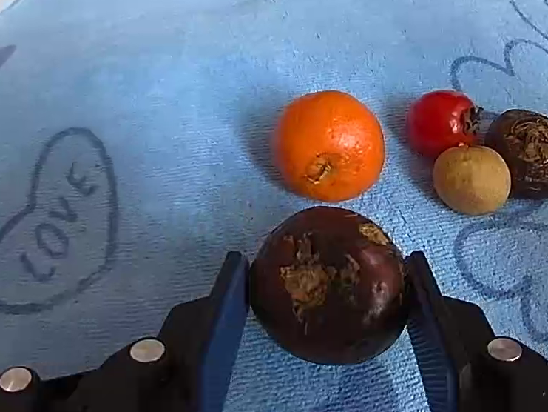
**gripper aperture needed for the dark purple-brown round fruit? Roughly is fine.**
39 millimetres

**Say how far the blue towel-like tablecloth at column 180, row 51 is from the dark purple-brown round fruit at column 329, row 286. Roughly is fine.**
156 millimetres

